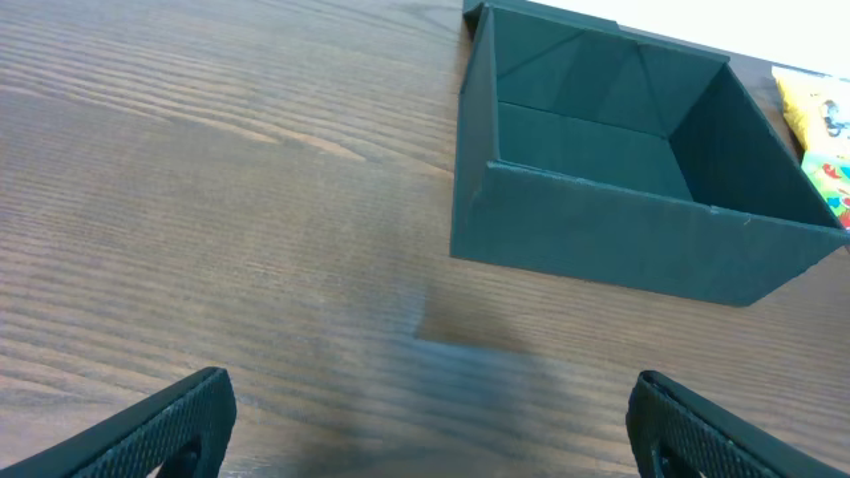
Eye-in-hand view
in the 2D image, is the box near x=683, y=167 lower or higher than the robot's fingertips higher
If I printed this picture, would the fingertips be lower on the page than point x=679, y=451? no
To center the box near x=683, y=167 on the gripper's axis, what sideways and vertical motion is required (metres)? right by 0.217 m and down by 0.033 m
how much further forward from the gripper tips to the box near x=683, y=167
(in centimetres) 28.4 cm
